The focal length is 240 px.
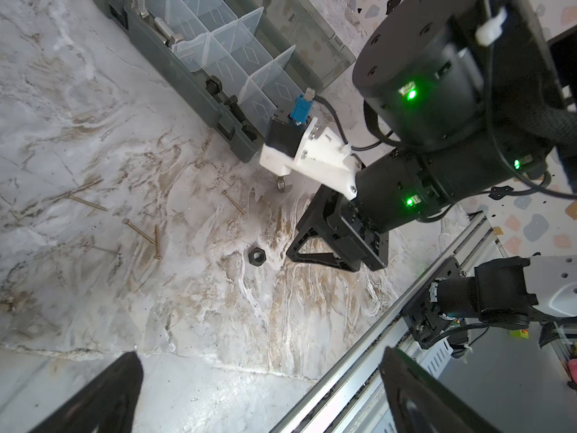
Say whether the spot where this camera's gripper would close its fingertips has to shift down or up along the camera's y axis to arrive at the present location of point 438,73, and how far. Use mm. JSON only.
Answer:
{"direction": "up", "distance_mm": 118}

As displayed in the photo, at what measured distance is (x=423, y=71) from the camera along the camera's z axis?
0.411 feet

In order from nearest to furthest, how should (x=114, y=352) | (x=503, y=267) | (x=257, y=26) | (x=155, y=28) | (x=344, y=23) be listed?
(x=114, y=352), (x=155, y=28), (x=503, y=267), (x=257, y=26), (x=344, y=23)

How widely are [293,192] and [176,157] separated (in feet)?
0.586

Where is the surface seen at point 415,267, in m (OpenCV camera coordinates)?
(0.237, 0.092, 0.483)

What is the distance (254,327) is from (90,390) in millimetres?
247

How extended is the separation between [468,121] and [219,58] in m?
0.320

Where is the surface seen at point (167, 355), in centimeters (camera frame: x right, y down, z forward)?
(-12.9, 13.9, 24.4)

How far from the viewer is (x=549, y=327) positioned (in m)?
0.633

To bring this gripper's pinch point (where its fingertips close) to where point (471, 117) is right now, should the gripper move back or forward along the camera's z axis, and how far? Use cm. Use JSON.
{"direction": "forward", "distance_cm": 5.2}

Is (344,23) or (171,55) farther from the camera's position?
(344,23)

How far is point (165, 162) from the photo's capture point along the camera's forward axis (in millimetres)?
303

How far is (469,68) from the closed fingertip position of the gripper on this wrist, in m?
0.157

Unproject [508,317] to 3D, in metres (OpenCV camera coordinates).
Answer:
(0.319, 0.139, 0.385)

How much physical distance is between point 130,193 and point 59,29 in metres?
0.218

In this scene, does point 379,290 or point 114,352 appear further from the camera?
point 379,290

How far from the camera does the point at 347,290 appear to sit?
387mm

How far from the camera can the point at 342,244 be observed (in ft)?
0.697

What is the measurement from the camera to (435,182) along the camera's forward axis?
0.600 feet

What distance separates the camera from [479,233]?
2.086 feet

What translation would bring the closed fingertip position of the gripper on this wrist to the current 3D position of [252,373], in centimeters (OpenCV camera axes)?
(-3.3, 12.1, 19.0)

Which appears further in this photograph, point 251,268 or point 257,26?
point 257,26

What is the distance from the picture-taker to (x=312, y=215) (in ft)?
0.755

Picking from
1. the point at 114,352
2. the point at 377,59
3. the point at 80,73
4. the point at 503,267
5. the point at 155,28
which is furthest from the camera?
the point at 503,267

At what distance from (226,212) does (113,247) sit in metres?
0.136

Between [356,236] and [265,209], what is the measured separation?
0.583 ft

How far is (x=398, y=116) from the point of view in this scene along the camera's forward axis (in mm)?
143
